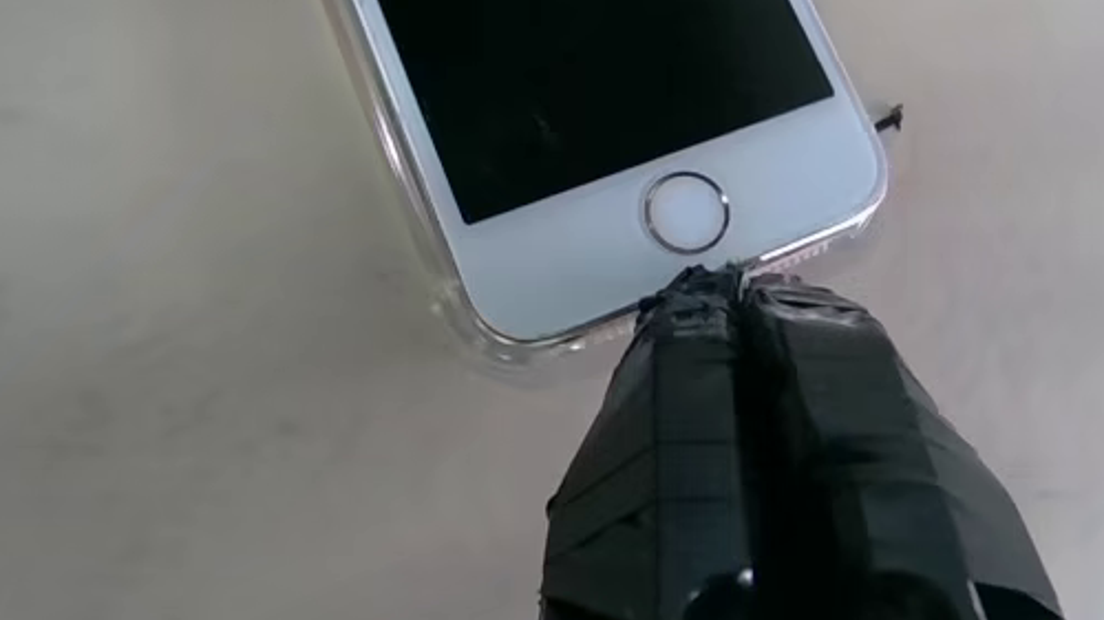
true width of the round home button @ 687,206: 0.4 inches.
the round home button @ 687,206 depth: 4.4 inches.
